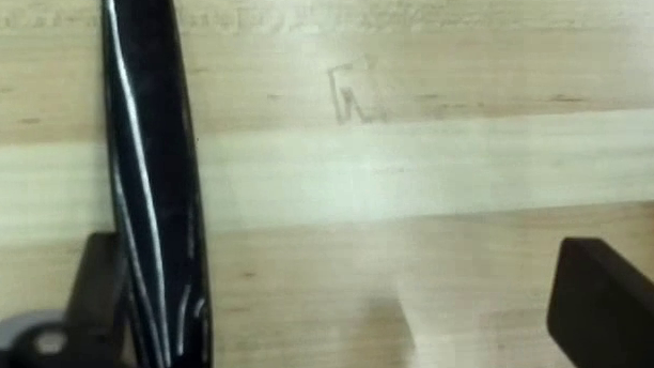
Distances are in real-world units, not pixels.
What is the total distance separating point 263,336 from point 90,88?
0.080m

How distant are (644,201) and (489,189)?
0.045m

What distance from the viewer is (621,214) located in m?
0.234

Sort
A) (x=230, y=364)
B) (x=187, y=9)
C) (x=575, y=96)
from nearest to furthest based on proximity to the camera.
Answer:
(x=230, y=364) < (x=187, y=9) < (x=575, y=96)

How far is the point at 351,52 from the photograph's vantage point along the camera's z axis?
225 mm

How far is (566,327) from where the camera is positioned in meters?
0.165

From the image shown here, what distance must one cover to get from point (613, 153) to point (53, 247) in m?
0.158

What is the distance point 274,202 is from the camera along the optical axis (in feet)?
0.683

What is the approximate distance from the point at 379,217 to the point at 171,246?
63 millimetres

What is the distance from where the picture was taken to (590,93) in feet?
0.792

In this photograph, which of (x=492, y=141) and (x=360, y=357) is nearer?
(x=360, y=357)

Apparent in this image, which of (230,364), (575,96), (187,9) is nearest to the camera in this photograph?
(230,364)

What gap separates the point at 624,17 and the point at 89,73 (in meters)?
0.159

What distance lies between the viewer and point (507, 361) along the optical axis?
0.702 feet

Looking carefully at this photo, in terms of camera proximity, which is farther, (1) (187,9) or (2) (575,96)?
(2) (575,96)

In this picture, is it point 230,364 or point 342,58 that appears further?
point 342,58

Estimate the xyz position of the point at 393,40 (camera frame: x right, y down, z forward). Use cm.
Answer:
(1.8, -4.1, 22.9)

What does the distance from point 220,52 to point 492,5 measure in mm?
82

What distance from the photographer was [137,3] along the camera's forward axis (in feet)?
0.675

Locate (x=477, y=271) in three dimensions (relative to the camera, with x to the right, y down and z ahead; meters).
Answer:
(0.039, 0.023, 0.218)

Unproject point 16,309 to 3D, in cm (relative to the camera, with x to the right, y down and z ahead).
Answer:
(-7.6, 3.1, 18.4)

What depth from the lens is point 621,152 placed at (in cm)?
23.9

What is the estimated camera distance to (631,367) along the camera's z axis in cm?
14.3
